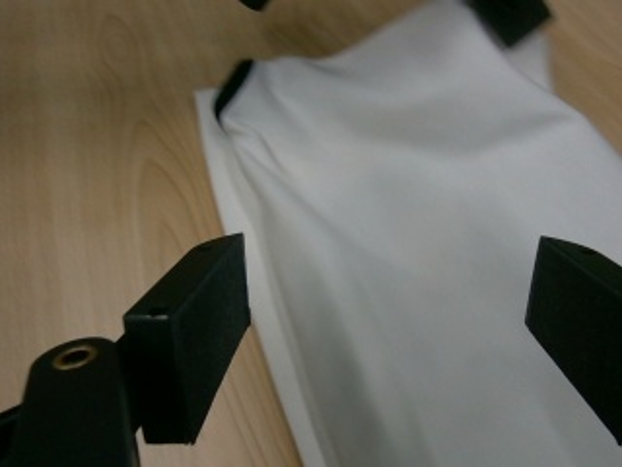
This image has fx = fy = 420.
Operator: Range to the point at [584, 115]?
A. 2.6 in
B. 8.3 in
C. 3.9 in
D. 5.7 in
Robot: B.
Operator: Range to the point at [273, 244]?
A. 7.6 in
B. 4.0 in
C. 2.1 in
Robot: A.
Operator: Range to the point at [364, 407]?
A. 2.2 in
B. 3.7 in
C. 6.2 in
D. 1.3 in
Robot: C.
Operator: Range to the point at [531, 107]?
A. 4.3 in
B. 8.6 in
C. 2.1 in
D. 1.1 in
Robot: B.
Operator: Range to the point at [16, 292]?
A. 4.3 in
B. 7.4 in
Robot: B.
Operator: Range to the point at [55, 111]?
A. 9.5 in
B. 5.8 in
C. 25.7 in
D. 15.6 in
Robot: A.
